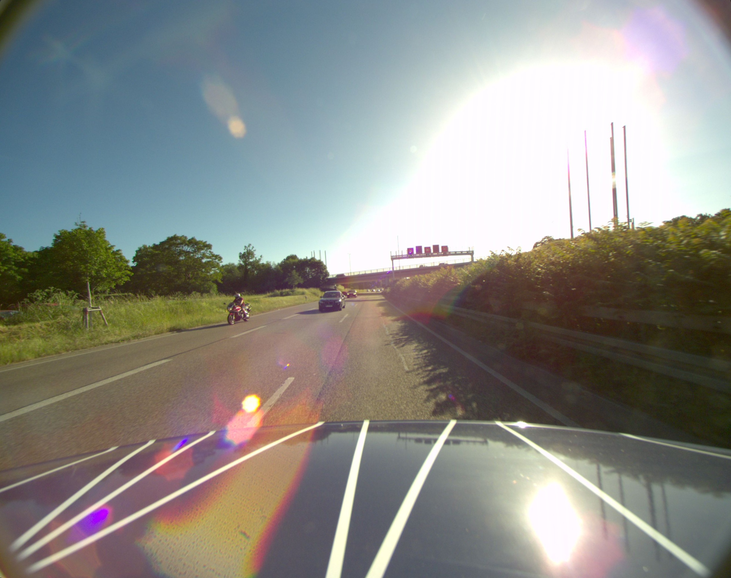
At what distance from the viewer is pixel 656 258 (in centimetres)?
389

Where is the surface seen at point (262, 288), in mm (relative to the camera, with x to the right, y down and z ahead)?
(-32360, -1141, 79412)

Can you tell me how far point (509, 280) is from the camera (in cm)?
701

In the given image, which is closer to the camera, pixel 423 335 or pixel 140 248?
pixel 423 335

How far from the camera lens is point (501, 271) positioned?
7.45 meters

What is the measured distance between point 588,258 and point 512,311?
87.8 inches

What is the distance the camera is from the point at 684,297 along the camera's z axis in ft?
9.25

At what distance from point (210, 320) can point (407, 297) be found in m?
15.4

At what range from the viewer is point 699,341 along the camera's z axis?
2.77m

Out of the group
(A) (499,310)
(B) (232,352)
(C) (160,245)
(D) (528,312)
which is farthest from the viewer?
(C) (160,245)

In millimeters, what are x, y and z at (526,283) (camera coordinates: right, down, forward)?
(3686, -190, 5936)

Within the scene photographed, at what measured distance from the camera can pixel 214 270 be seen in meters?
68.4

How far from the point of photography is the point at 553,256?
5908 mm

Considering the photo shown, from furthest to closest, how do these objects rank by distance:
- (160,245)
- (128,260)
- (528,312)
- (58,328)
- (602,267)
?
(160,245), (128,260), (58,328), (528,312), (602,267)

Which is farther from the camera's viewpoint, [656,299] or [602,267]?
[602,267]

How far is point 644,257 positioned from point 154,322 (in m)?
18.4

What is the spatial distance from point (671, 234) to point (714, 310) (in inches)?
83.7

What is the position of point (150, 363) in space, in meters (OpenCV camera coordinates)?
(-5.63, 1.85, 6.69)

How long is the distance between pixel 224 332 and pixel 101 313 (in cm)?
647

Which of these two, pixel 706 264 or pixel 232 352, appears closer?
pixel 706 264

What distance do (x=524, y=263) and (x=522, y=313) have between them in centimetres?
189

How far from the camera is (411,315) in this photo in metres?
15.7

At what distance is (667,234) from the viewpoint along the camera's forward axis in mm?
4055
